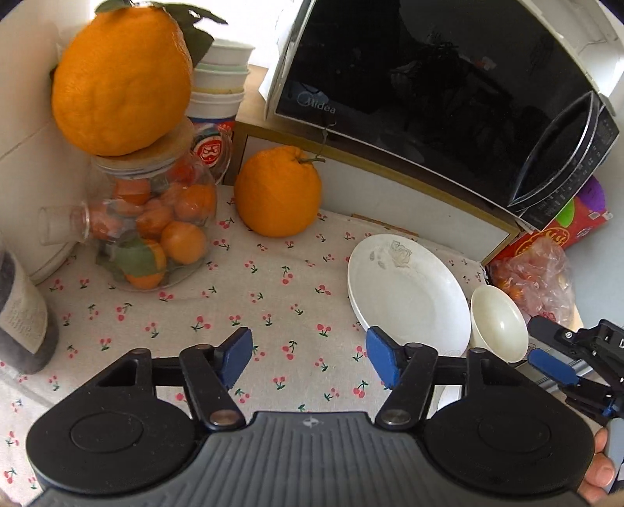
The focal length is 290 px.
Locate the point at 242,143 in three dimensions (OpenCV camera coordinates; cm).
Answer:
(-8.4, -15.2, 33.5)

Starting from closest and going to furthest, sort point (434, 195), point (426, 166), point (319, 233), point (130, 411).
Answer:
point (130, 411)
point (426, 166)
point (319, 233)
point (434, 195)

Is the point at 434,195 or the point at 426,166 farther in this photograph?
the point at 434,195

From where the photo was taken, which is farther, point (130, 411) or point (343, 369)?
point (343, 369)

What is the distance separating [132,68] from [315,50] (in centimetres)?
17.2

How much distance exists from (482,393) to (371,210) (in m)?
0.367

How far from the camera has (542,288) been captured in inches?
20.13

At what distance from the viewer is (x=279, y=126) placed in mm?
331

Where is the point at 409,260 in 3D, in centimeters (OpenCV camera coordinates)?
(13.3, -0.6, 37.2)

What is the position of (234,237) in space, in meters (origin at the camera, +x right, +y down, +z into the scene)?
(-0.080, -0.029, 0.300)

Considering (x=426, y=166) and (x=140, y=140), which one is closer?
(x=140, y=140)

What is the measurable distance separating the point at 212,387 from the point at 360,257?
10.79 inches

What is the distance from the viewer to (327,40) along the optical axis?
20.0cm

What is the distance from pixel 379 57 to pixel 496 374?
0.265 m

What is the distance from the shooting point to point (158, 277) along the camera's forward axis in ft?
0.746

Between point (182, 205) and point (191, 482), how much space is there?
0.224 metres

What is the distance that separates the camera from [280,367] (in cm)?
23.8

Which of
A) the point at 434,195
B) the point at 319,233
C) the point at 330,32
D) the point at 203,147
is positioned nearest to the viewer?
the point at 330,32

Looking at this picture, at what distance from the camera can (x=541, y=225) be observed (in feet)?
1.169

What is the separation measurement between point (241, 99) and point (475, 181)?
0.292 metres

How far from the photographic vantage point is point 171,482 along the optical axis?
1.48 inches

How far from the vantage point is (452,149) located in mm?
285

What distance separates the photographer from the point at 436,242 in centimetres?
45.5
